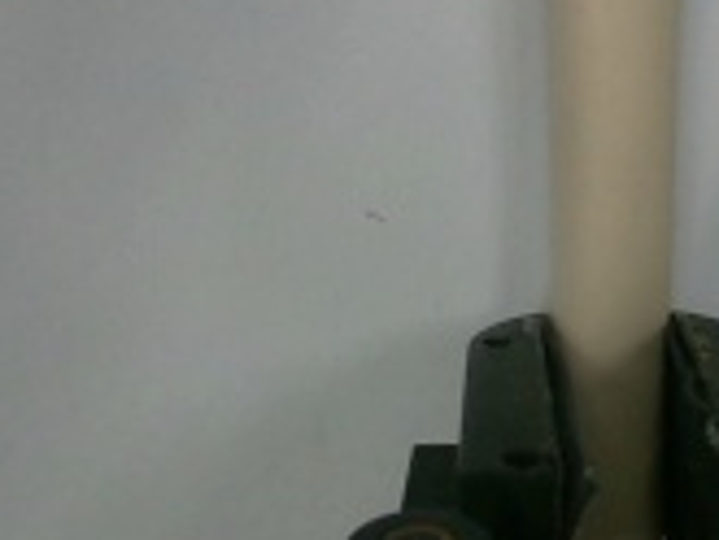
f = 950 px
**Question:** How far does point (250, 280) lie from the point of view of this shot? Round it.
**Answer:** ~12 centimetres

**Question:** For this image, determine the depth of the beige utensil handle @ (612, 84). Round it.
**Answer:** ~9 centimetres

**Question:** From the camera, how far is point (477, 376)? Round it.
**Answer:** ~8 centimetres

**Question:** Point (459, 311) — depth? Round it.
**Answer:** ~11 centimetres

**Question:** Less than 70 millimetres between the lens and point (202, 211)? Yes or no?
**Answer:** no

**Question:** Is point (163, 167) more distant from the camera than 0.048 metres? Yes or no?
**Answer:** yes

